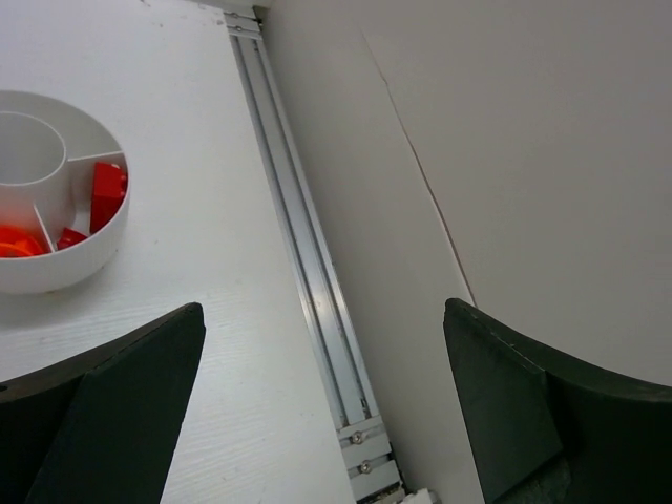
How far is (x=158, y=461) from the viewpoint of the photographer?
0.110 meters

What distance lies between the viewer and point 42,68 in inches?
17.45

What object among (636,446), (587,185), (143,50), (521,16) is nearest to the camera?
(636,446)

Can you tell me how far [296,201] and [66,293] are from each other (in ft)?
0.926

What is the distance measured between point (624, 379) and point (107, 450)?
104 mm

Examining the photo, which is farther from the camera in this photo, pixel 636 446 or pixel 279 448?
pixel 279 448

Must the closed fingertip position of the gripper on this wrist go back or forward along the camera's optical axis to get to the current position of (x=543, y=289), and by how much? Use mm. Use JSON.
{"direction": "forward", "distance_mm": 184}

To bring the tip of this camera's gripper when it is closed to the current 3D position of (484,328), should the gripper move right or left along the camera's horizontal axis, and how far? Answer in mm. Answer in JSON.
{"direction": "right", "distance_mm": 44}

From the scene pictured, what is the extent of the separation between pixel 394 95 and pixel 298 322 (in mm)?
270

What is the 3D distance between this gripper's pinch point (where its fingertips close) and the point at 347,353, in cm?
35.5

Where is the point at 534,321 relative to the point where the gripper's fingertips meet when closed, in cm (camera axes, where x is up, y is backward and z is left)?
(-3.6, -19.1, -16.8)

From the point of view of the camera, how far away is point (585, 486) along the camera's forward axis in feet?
0.221

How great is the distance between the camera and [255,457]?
14.89 inches

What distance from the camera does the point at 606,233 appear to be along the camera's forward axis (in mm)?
297

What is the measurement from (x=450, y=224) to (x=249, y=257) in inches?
8.60

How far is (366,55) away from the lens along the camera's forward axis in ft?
1.589

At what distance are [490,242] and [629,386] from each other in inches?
12.30

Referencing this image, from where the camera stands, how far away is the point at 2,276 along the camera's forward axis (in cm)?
28.3

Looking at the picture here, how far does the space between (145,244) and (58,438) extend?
374mm

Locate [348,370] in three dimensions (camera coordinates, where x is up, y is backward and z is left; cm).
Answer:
(-13.2, -47.5, -1.1)

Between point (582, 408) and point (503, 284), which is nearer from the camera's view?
point (582, 408)

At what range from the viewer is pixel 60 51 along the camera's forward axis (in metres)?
0.462

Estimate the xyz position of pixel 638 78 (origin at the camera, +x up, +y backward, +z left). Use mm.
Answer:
(119, -276, -202)

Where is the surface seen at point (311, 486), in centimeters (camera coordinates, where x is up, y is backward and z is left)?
(-21.8, -38.8, 2.5)

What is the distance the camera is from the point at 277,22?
25.49 inches

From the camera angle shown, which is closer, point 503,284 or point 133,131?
point 503,284

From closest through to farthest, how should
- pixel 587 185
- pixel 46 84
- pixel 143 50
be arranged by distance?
pixel 587 185 → pixel 46 84 → pixel 143 50
